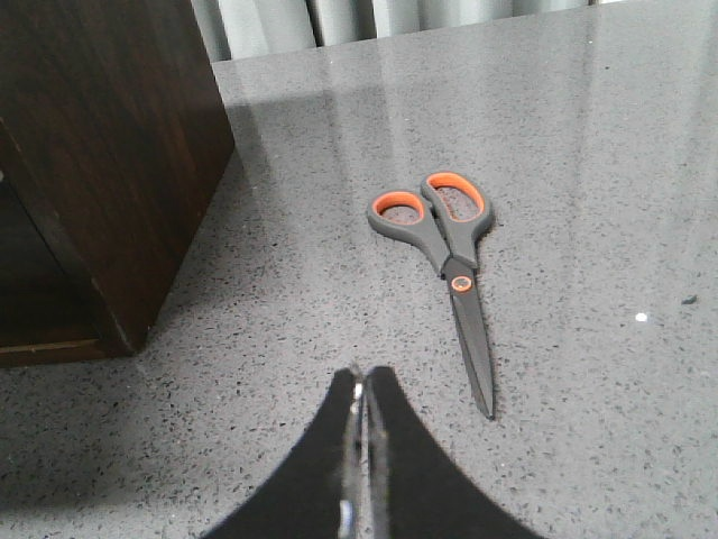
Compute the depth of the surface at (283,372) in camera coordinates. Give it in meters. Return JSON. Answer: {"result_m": 0.283}
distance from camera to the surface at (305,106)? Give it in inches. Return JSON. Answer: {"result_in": 22.2}
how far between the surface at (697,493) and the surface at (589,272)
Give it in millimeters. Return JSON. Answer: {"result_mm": 129}
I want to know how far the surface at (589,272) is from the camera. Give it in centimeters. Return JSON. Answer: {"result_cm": 30.7}
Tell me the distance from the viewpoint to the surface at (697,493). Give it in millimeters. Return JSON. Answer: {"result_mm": 205}
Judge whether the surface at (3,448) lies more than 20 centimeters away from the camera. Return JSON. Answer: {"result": true}
